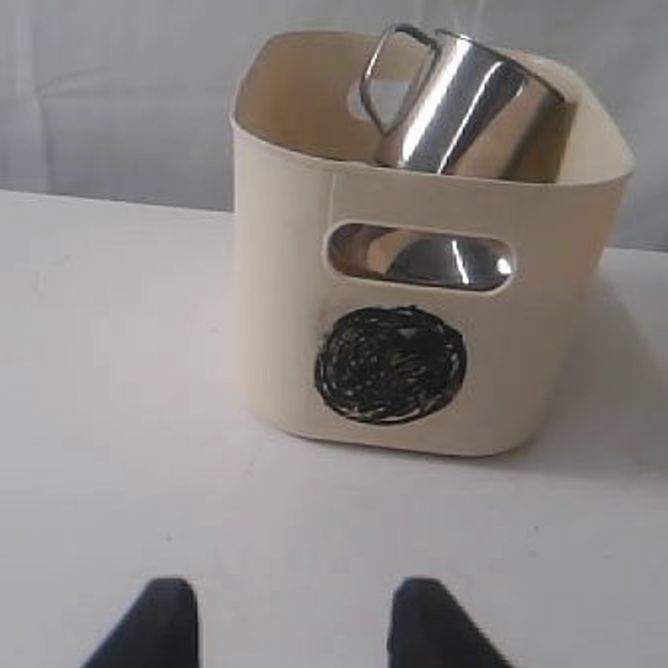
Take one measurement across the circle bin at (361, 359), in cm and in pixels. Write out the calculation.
True size ≈ 15.5 cm
Edges: (237, 225), (595, 266)
Size in the image = √((595 - 237)² + (266 - 225)²) = 360 px
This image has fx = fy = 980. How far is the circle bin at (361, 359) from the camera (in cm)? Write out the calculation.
Depth = focal length · true size / size in the image = 980 · 15.5 / 360 = 42.2 cm
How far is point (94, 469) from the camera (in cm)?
44.3
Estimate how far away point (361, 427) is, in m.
0.460
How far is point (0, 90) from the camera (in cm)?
73.7
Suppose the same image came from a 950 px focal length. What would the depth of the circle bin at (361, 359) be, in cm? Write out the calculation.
Depth = focal length · true size / size in the image = 950 · 15.5 / 360 = 40.9 cm
